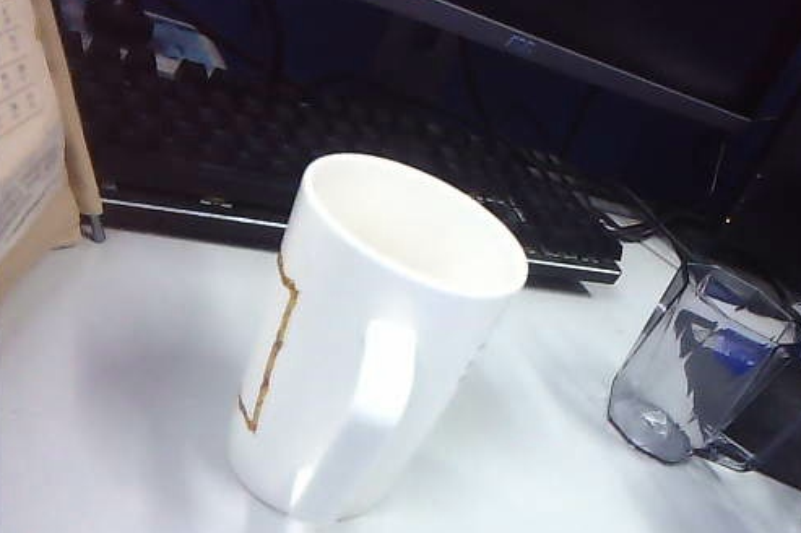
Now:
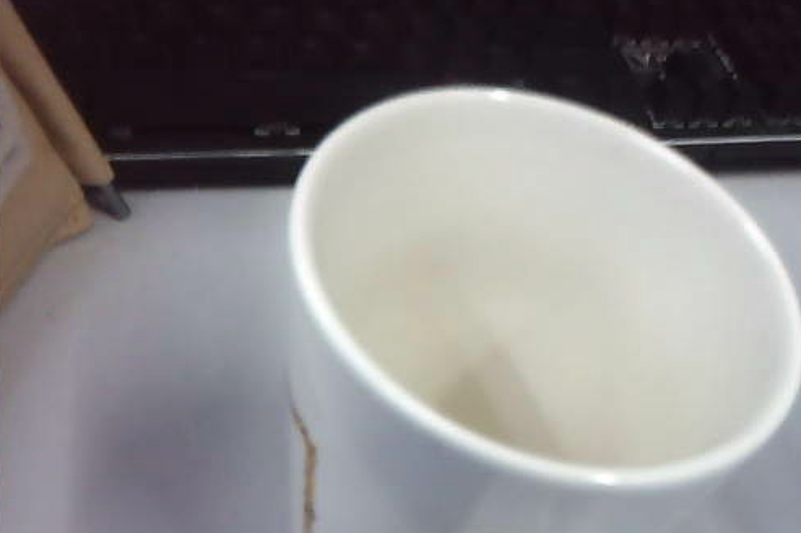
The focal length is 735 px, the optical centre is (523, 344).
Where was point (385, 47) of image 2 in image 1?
[294, 165]
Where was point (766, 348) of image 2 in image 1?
[510, 277]
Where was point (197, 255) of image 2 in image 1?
[152, 272]
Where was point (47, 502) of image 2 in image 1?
[57, 390]
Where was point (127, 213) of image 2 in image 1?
[103, 239]
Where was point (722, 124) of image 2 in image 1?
hidden
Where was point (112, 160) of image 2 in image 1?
[103, 201]
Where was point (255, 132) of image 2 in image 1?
[201, 201]
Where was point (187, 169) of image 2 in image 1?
[149, 218]
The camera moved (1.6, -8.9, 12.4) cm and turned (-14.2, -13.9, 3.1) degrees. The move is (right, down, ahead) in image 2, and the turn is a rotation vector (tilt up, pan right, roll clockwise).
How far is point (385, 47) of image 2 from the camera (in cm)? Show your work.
Same point in image 1: (294, 165)
Lens distortion: small
Corrected for the turn = (294, 165) rotated by (14.2, 13.9, -3.1) degrees = (453, -22)
Shift in y = -22 - 47 = -69 px
Pixels from centre = -22 - 344 = -366 px
Depth = (focal length * move down - pixels from centre * move ahead) / shift = (735 * (-8.9) - (-366) * 12.4) / (-69) = (-6541.5 - (-4538.4)) / (-69) = -2003.1 / (-69) = 29.0 cm
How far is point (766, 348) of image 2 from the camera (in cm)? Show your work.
Same point in image 1: (510, 277)
Lens distortion: small
Corrected for the turn = (510, 277) rotated by (14.2, 13.9, -3.1) degrees = (687, 76)
Shift in y = 76 - 348 = -272 px
Pixels from centre = 76 - 344 = -268 px
Depth = (focal length * move down - pixels from centre * move ahead) / shift = (735 * (-8.9) - (-268) * 12.4) / (-272) = (-6541.5 - (-3323.2)) / (-272) = -3218.3 / (-272) = 11.8 cm
